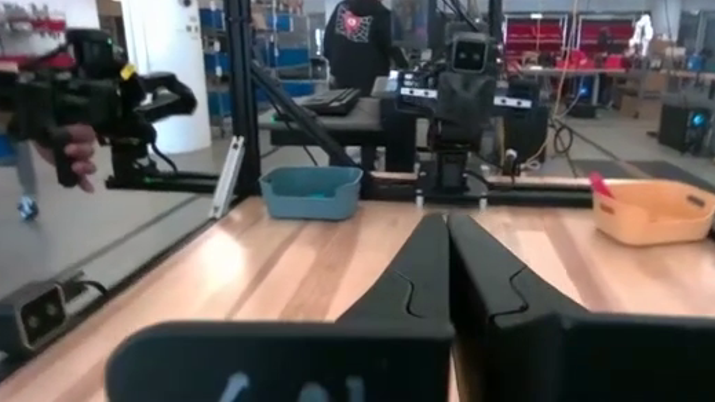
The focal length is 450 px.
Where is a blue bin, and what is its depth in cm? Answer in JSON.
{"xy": [305, 201], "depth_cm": 67.7}
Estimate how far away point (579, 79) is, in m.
5.192
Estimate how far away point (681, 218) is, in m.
0.668
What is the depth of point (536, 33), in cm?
503.8
